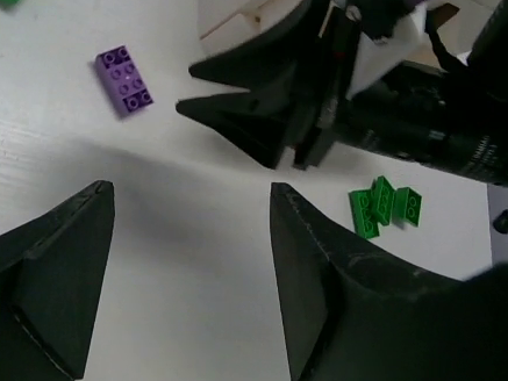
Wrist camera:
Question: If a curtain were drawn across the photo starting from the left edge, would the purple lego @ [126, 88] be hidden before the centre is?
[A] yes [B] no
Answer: A

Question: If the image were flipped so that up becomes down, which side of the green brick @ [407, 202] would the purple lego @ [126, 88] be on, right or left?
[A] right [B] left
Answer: B

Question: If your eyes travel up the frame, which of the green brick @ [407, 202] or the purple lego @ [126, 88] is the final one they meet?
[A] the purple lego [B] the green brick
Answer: A

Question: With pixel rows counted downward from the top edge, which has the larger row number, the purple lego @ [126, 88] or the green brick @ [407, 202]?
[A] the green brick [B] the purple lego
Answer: A

